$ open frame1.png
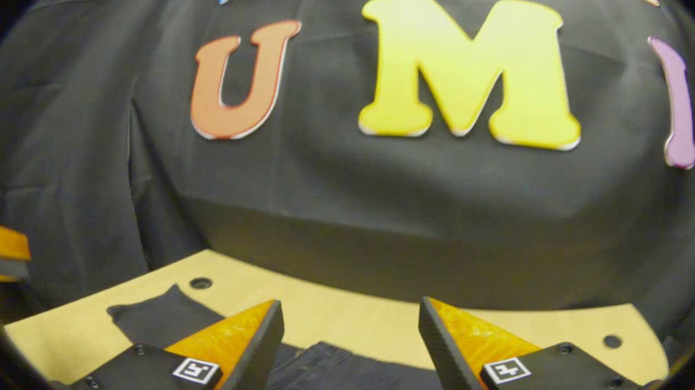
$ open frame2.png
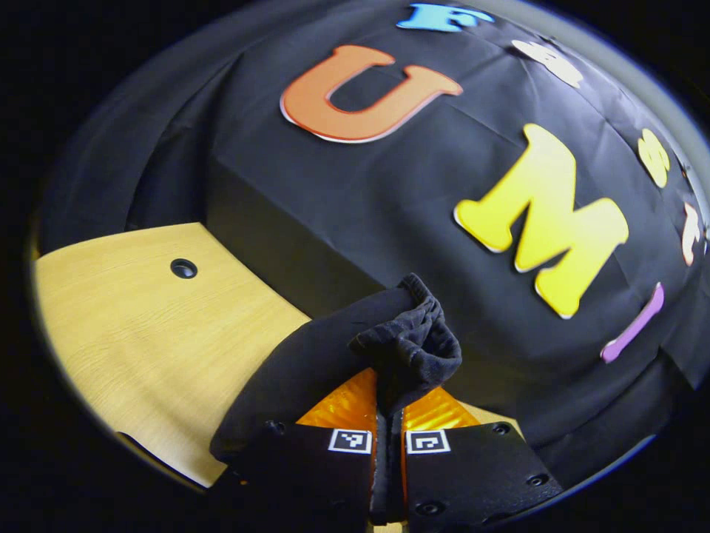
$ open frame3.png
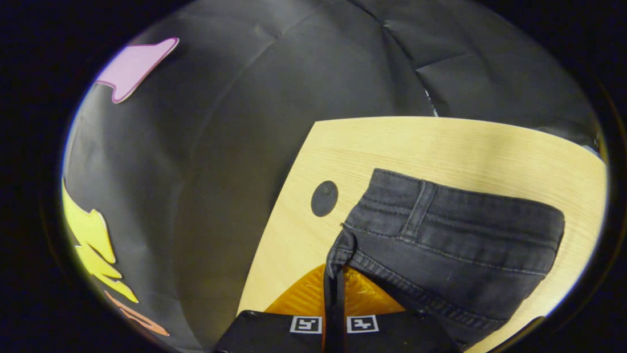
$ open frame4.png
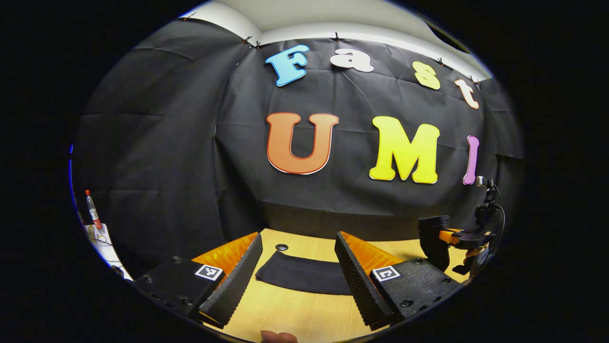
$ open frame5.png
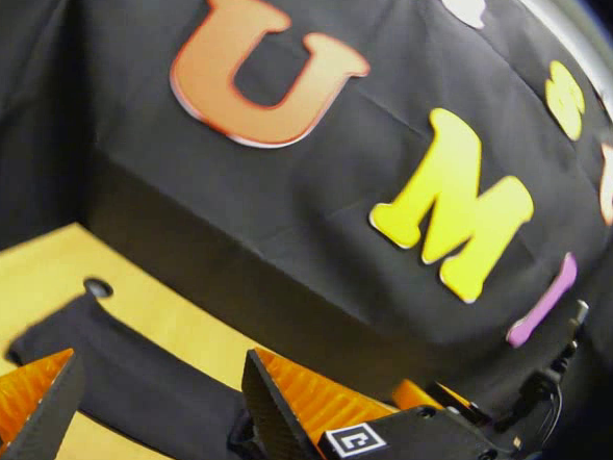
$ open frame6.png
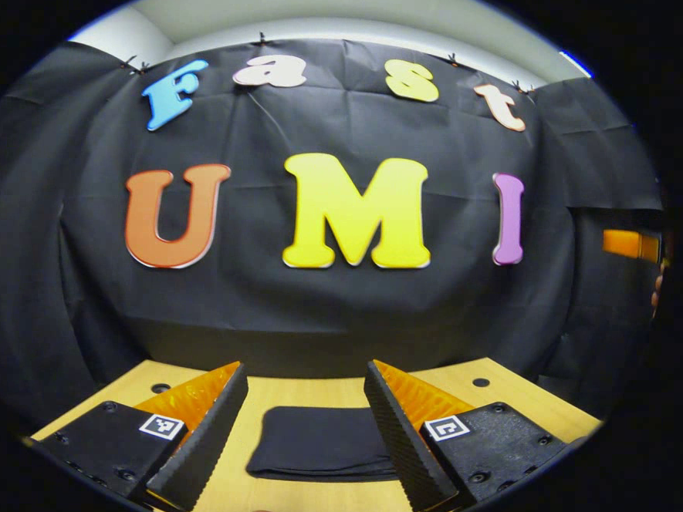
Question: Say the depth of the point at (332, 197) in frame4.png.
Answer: The point at (332, 197) in frame4.png sits about 58.4 cm away.

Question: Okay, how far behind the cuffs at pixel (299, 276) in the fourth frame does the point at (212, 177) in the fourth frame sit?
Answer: The point at (212, 177) in the fourth frame is farther by 28.5 cm.

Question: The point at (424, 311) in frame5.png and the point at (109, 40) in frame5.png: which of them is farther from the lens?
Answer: It would be the point at (424, 311) in frame5.png.

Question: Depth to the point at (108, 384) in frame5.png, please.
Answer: I'd estimate 28.5 cm.

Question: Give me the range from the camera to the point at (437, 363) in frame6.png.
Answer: The camera is 62.6 cm from the point at (437, 363) in frame6.png.

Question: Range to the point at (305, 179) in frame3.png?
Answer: Looks like 33.2 cm.

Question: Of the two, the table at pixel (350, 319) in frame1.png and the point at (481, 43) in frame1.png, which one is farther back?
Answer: The table at pixel (350, 319) in frame1.png is more distant.

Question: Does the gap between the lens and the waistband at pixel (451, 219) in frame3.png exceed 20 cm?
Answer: Nope.

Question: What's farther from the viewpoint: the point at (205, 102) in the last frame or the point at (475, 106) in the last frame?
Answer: the point at (475, 106) in the last frame

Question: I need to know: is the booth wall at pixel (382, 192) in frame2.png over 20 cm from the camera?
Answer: Yep.

